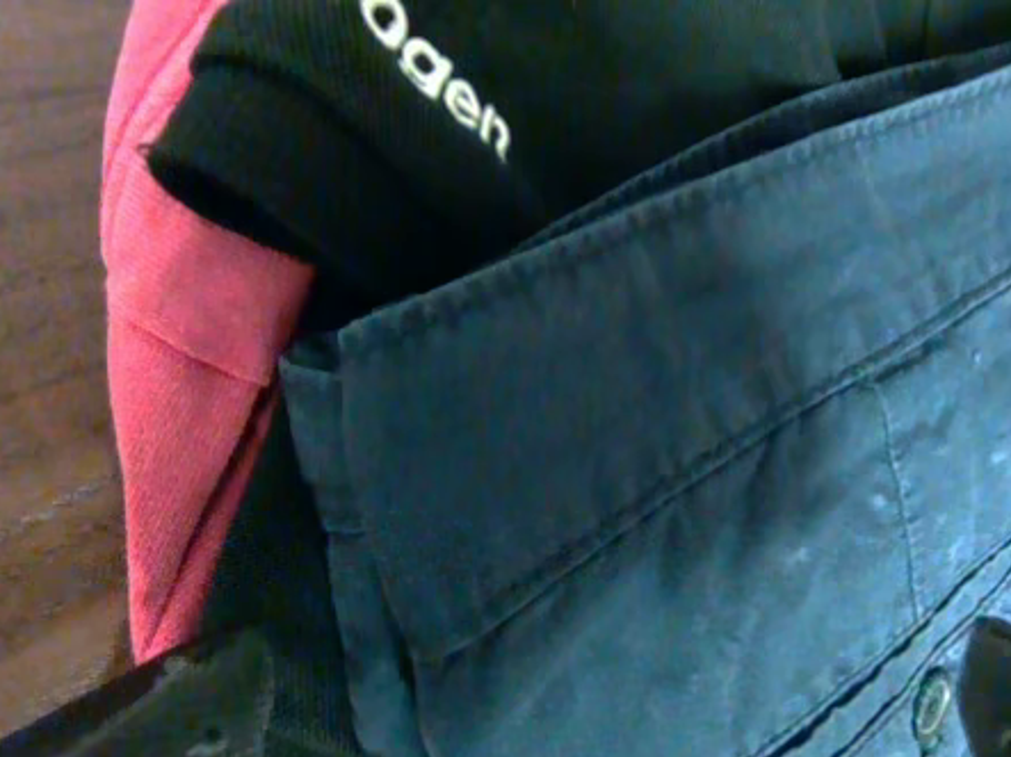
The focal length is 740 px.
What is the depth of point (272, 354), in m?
0.100
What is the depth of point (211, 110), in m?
0.082
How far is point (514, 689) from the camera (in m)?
0.104
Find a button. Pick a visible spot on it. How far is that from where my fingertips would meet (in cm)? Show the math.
Where the fingertips would meet: pixel (610, 679), depth ≈ 9.5 cm
Button: pixel (934, 692), depth ≈ 15.6 cm
Ahead = object depth − fingertip depth = 15.6 − 9.5 = 6.1 cm
Right of the fingertips ≈ 6.9 cm
Down from the fingertips ≈ 2.5 cm
Straight-line distance = √(ahead² + right² + down²) = √(6.1² + 6.9² + 2.5²) = 9.5 cm
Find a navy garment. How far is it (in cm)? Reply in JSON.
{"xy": [838, 407], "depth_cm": 13.6}
